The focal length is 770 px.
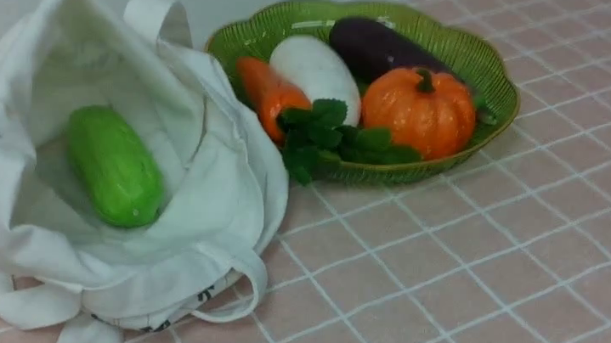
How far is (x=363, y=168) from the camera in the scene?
520 millimetres

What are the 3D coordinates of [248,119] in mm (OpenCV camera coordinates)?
(-37, -34, 501)

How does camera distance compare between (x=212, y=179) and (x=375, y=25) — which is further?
(x=375, y=25)

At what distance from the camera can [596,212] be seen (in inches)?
22.11

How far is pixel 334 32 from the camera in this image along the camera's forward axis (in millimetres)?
656

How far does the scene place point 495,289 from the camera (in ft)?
1.585

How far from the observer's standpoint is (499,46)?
0.765m

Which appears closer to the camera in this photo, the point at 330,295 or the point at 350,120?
the point at 330,295

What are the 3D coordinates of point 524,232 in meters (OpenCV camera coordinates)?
(0.151, 0.042, 0.533)

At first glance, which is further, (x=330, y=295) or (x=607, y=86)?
(x=607, y=86)

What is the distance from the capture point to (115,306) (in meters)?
0.370

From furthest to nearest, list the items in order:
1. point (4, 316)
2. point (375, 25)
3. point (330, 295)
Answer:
point (375, 25) → point (330, 295) → point (4, 316)

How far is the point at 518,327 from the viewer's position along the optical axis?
0.458 meters

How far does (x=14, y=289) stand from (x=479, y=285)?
28.0cm

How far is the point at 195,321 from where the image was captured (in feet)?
1.403

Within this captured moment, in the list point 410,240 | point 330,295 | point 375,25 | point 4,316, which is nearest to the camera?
point 4,316

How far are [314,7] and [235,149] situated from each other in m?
0.242

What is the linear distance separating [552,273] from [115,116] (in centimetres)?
30.4

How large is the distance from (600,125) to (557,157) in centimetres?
7.4

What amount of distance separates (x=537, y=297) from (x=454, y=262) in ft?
0.180

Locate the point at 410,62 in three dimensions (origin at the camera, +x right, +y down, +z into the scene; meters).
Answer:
(0.084, -0.088, 0.630)

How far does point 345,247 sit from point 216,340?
116 mm

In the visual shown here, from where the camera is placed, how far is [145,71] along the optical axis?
474mm
